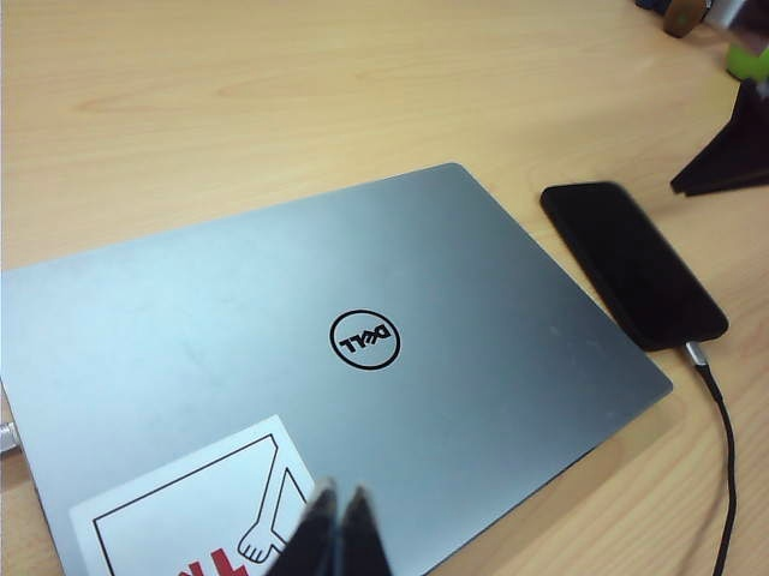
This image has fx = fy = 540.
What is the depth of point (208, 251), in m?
0.316
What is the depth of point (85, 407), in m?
0.243
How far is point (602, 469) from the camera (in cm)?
31.2
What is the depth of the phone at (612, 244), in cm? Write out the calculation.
Physical size ≈ 16.1 cm
Edges: (566, 185), (688, 341)
Apparent size = √((688 − 566)² + (341 − 185)²) = 198 px
Depth = focal length × physical size / apparent size = 540 × 16.1 / 198 = 43.9 cm
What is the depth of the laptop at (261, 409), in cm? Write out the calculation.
Physical size ≈ 32.6 cm
Edges: (30, 466), (614, 324)
Apparent size = √((614 − 30)² + (466 − 324)²) = 601 px
Depth = focal length × physical size / apparent size = 540 × 32.6 / 601 = 29.3 cm
